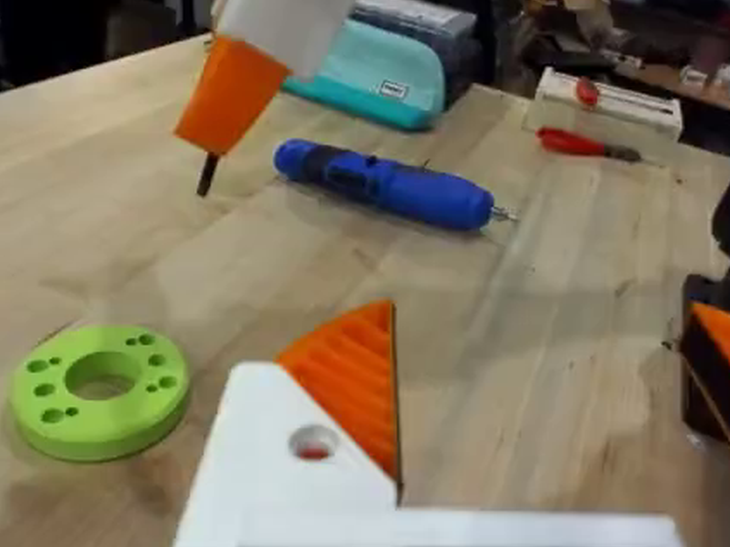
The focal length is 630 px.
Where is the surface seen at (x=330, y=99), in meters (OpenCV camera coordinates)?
(-0.041, -0.213, 0.776)

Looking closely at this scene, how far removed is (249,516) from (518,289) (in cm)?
42.7

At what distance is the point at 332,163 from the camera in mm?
577

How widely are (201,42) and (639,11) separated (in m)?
1.56

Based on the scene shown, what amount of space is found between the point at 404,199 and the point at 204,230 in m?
0.17

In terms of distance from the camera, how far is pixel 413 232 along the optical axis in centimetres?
56.1

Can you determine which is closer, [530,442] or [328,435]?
[328,435]

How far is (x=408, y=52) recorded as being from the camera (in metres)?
0.74

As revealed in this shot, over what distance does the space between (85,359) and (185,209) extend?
0.683ft

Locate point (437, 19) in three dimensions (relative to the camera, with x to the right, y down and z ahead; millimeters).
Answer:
(94, -327, 817)

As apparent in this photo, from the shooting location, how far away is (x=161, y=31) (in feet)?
7.90

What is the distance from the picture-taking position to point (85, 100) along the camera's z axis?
68.9 cm

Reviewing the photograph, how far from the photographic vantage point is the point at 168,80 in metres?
0.78

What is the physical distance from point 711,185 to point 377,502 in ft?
2.58

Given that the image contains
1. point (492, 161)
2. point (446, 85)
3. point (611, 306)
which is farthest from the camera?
point (446, 85)

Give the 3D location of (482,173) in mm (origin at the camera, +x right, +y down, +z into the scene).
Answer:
(130, -110, 691)

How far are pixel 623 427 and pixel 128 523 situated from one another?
11.56 inches

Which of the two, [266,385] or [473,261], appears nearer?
[266,385]

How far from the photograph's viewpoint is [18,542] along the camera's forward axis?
0.929ft

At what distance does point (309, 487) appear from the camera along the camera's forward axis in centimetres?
11.9

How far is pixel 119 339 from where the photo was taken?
37.1 centimetres

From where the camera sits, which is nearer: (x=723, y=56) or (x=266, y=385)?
(x=266, y=385)

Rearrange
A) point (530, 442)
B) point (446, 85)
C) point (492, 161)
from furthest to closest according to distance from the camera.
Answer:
point (446, 85)
point (492, 161)
point (530, 442)
